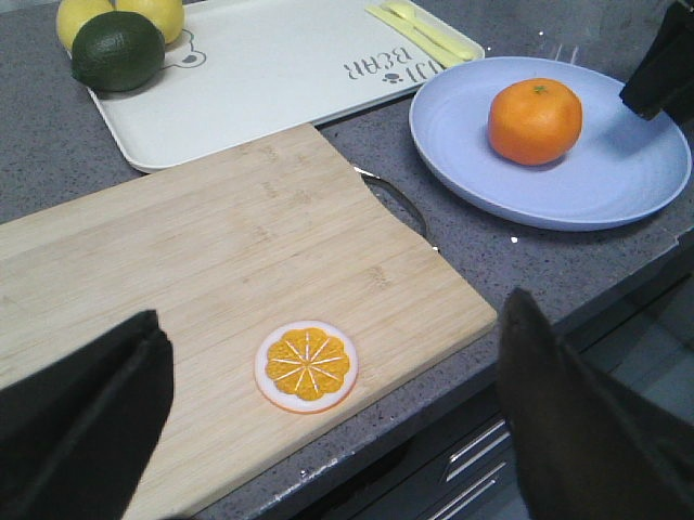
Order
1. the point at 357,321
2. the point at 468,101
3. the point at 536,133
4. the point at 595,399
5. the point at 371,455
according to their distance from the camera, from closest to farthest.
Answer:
the point at 595,399
the point at 371,455
the point at 357,321
the point at 536,133
the point at 468,101

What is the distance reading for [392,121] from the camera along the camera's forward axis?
0.50 m

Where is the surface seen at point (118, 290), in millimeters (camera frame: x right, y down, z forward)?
(-143, 34, 334)

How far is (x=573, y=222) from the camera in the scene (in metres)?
0.38

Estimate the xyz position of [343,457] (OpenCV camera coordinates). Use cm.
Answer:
(-0.2, 11.8, 28.3)

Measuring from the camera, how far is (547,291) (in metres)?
0.37

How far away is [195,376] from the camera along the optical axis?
0.974ft

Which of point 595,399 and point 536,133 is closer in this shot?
point 595,399

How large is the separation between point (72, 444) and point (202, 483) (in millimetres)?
211

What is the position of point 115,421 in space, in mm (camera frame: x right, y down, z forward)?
(-36, 29, 84)

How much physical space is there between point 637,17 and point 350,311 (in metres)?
0.57

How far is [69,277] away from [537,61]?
44.7 cm

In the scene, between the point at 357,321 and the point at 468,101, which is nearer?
the point at 357,321

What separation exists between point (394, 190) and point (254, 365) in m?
0.19

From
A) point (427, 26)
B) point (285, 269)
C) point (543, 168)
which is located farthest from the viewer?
point (427, 26)

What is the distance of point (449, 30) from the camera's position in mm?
593

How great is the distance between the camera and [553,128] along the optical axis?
0.41 metres

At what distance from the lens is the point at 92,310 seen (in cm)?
32.4

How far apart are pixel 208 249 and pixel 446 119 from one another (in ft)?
0.82

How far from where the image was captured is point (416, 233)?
1.234 feet

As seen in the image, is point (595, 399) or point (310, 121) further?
point (310, 121)

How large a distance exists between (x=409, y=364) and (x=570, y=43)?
46.7 centimetres

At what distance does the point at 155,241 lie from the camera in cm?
36.3
